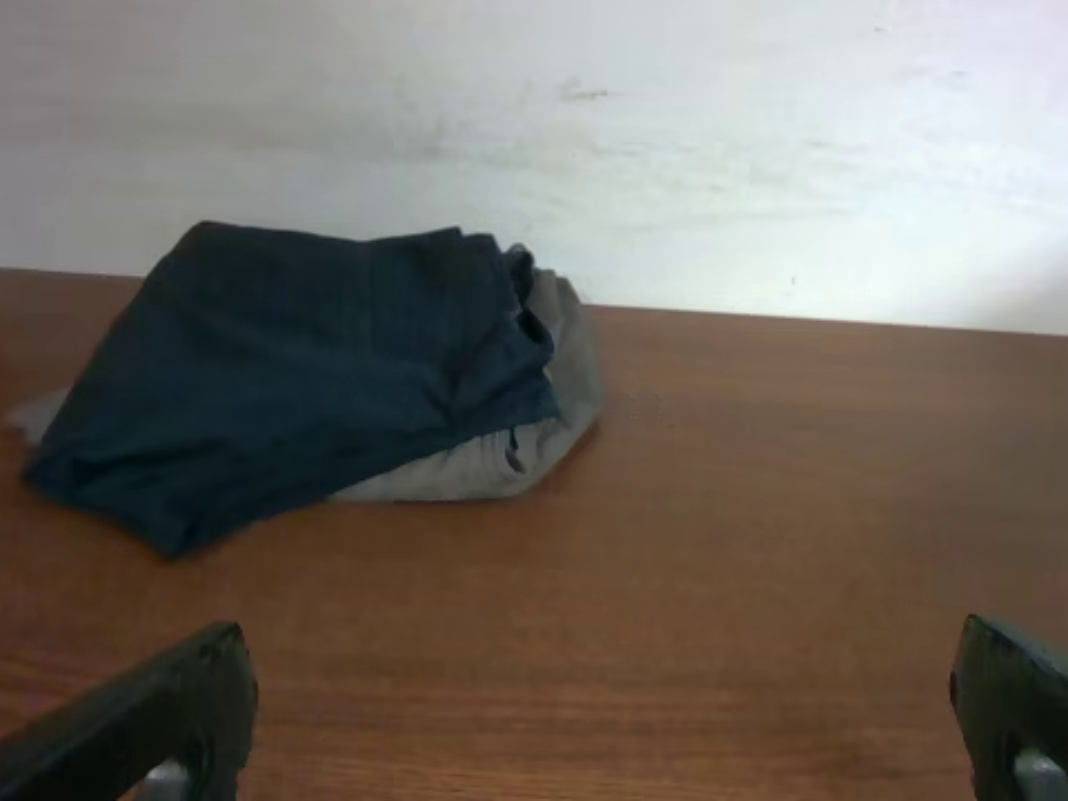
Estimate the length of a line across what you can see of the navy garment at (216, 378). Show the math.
True size ≈ 30.6 cm
Opposite edges: (41, 444), (531, 262)
Size in pixels = √((531 − 41)² + (444 − 262)²) = 523 px
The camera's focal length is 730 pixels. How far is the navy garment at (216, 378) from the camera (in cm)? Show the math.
Distance from the camera = focal length × true size / size in pixels = 730 × 30.6 / 523 = 42.7 cm
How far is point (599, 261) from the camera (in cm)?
60.4
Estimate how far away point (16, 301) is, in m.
0.56
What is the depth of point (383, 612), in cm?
32.0
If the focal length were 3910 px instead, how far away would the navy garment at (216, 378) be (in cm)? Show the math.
Distance from the camera = focal length × true size / size in pixels = 3910 × 30.6 / 523 = 228.8 cm
